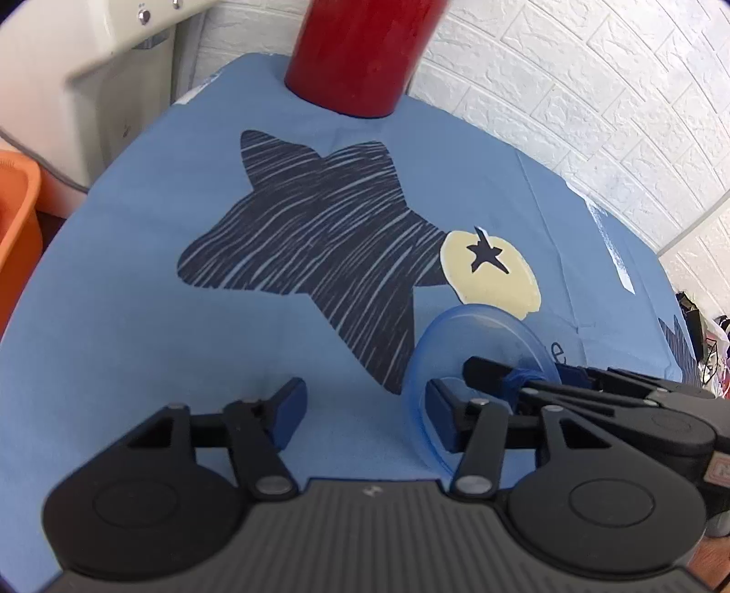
Along the camera's viewing axis, the spot at pixel column 558, row 214 is 38.9 centimeters out.
Comparing how far the spot at pixel column 268, row 75 and the spot at pixel column 304, row 334 are from the camera, the nearer is the spot at pixel column 304, row 334.
The spot at pixel column 134, row 77 appears at a camera distance of 26.1 centimeters.
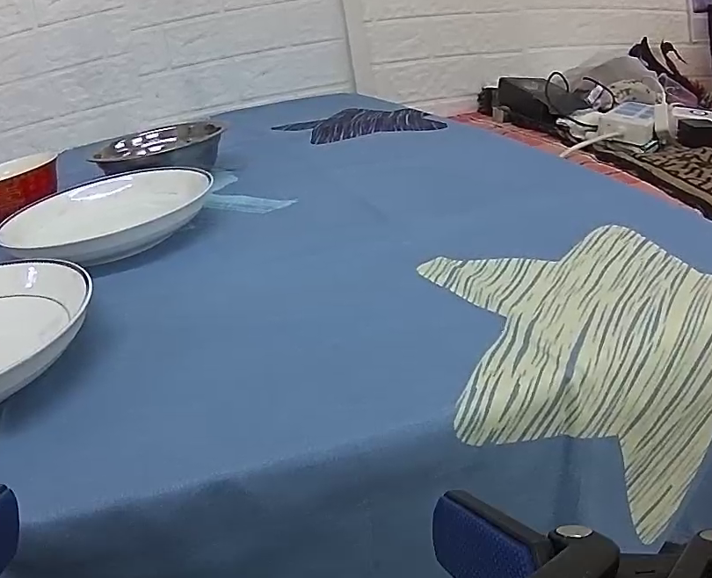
Along the camera's viewing axis, the spot at pixel column 708, row 471 is 29.1 centimeters out.
Comparing how far the spot at pixel column 421, row 147 and the spot at pixel column 316, row 129 are from the camera, the nearer is the spot at pixel column 421, row 147.
The spot at pixel column 532, row 473 appears at a camera distance of 25.8 centimeters.
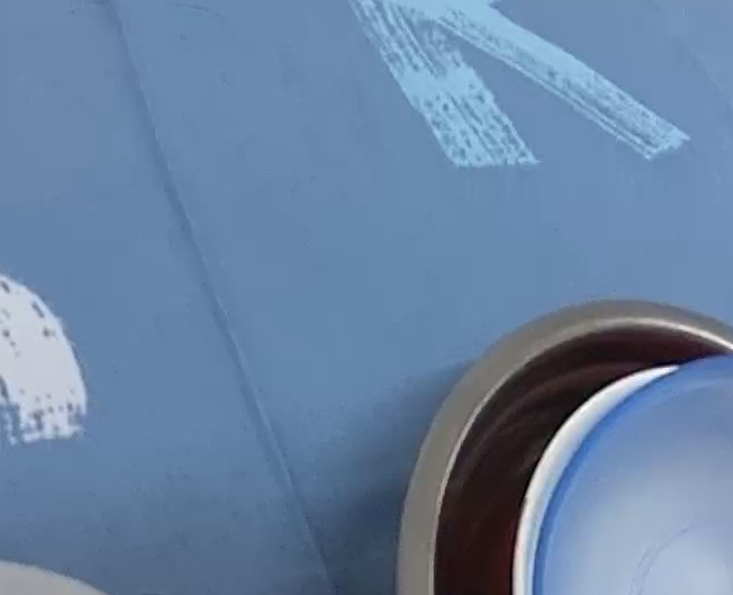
Along the camera's viewing axis, the spot at pixel column 18, row 515 is 17.9 centimeters out.
Comparing how far the spot at pixel column 525, row 351 and the spot at pixel column 334, row 471 are from the camera, the nearer is the spot at pixel column 525, row 351.
The spot at pixel column 135, row 499 appears at a camera distance of 18.9 centimeters.
